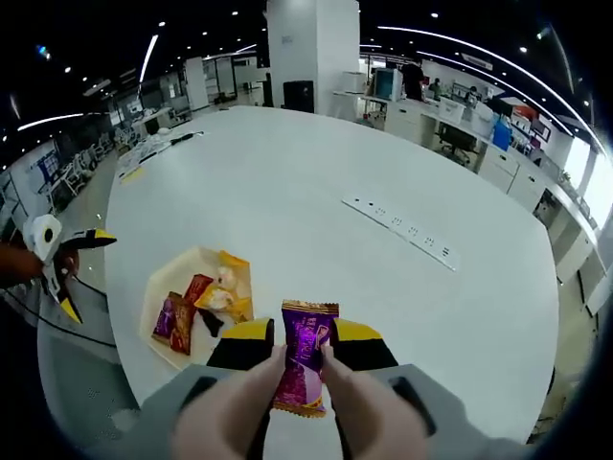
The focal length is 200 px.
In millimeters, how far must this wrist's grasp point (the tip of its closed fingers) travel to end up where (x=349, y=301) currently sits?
174

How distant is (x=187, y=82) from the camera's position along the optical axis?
4030 mm

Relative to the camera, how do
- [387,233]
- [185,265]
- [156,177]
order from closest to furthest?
[185,265] → [387,233] → [156,177]

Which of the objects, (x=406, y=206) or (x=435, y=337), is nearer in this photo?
(x=435, y=337)

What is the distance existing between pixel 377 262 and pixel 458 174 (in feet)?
1.897

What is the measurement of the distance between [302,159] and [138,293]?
573 mm

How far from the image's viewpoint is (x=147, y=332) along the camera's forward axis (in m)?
0.214

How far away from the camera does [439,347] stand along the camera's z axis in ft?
0.702

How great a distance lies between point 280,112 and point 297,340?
134.3 centimetres

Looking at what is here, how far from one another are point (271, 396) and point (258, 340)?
29mm

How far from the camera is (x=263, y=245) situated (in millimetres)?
366

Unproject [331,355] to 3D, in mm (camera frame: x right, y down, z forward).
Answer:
(12, 51, 72)

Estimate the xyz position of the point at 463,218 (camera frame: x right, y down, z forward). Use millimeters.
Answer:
(412, -33, 405)

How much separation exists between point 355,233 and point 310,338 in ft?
0.984

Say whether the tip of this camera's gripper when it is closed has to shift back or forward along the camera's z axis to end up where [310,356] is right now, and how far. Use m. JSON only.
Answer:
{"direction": "back", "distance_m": 0.030}

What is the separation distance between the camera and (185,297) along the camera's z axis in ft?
0.873

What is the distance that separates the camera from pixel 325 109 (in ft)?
8.239

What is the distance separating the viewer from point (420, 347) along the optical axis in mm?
221

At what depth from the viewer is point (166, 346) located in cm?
21.3

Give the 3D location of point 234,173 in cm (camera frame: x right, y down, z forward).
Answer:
(-20.9, -17.3, 56.3)

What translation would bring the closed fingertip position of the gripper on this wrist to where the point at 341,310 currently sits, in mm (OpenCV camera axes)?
(43, 60, 147)

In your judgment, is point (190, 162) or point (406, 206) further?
point (190, 162)

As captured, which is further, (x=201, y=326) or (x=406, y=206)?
(x=406, y=206)

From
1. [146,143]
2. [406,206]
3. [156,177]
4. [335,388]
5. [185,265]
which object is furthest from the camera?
[146,143]

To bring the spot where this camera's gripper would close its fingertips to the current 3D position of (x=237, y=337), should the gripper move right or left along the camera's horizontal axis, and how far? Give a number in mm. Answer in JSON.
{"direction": "left", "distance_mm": 42}

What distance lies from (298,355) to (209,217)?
1.332 ft

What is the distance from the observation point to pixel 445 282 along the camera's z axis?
29.2 cm
